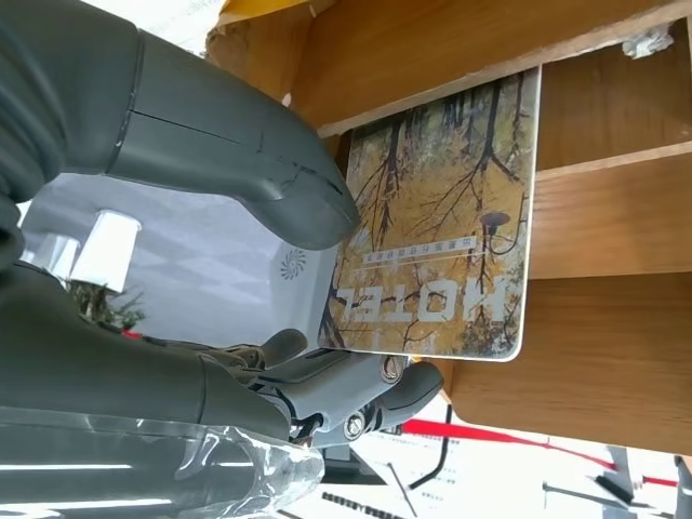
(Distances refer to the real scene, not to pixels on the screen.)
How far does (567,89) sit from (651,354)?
108 mm

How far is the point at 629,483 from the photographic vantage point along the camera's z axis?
2.845 metres

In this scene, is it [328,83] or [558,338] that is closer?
[328,83]

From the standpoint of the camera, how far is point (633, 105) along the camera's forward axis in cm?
10.0

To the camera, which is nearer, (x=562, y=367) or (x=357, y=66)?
(x=357, y=66)

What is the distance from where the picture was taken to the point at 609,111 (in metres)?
0.104

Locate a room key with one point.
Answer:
(440,231)

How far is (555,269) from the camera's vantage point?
193 mm

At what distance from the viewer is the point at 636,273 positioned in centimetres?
17.7

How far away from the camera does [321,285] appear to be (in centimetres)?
124.3

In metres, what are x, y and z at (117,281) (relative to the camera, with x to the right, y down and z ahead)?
(-1.340, 0.130, 2.706)

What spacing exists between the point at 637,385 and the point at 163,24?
0.719 ft

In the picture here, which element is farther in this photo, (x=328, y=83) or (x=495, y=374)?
(x=495, y=374)

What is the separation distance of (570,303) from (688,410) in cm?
5.4

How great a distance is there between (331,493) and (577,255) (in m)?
6.556

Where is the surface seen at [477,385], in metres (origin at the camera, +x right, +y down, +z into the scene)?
(0.057, 0.055, 0.201)

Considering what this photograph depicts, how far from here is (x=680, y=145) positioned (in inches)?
3.62

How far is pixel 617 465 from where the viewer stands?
9.564ft
